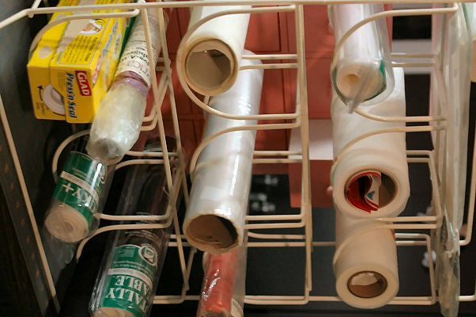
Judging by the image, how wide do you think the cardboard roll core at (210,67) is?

4.6 cm

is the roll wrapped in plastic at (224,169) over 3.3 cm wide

Yes

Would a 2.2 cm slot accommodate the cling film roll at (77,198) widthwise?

No

